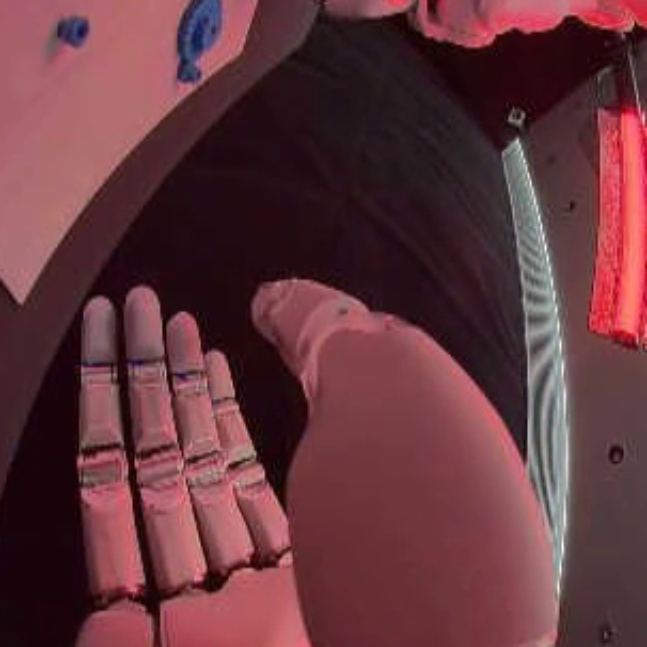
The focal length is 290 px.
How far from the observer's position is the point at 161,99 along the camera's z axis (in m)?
0.24

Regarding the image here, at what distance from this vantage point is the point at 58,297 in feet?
0.70

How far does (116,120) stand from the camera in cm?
19.0

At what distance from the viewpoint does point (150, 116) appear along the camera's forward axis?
0.24 metres
